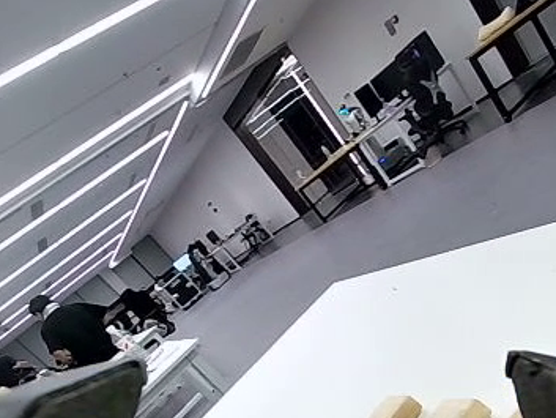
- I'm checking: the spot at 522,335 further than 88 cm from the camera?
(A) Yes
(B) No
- (B)
